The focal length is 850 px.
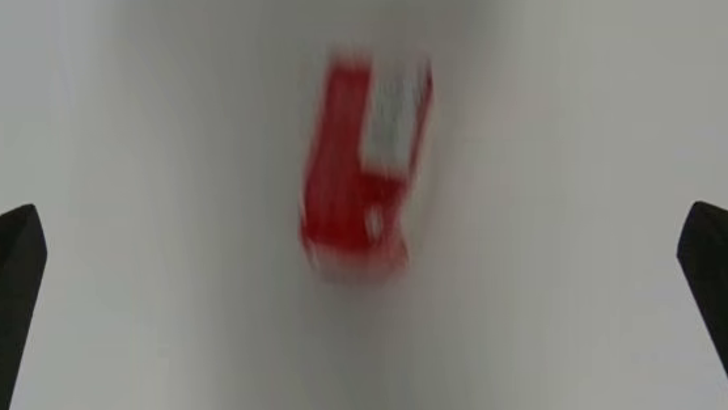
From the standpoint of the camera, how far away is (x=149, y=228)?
0.957ft

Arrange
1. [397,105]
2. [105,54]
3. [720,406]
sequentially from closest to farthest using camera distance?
[397,105] → [720,406] → [105,54]

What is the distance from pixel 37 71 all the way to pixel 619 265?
0.21m

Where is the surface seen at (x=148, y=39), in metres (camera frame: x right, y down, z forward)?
(-0.077, -0.058, 0.299)

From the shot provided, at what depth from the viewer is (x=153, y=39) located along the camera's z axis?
11.79 inches

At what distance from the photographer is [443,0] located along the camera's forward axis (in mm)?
297

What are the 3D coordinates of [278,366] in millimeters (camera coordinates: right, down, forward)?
(-30, 55, 284)

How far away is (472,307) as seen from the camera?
28.4 centimetres

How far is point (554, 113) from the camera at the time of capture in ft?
0.95

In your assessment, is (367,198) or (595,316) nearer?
(367,198)

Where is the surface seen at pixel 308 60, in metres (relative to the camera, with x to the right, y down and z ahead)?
(-0.020, -0.049, 0.296)

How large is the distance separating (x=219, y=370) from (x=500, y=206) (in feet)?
0.36

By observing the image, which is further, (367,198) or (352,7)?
(352,7)

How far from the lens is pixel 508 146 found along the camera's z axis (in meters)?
0.29

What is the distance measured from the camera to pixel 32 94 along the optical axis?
29.9cm

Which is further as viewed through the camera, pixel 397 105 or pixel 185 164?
pixel 185 164

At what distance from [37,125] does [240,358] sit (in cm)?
11.1

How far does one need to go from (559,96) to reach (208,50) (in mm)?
121

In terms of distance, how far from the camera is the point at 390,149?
20.5 cm

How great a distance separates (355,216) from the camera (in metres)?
0.21

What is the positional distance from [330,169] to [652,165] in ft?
0.43

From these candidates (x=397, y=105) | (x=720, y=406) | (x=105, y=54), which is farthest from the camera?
(x=105, y=54)

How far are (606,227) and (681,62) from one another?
0.06m
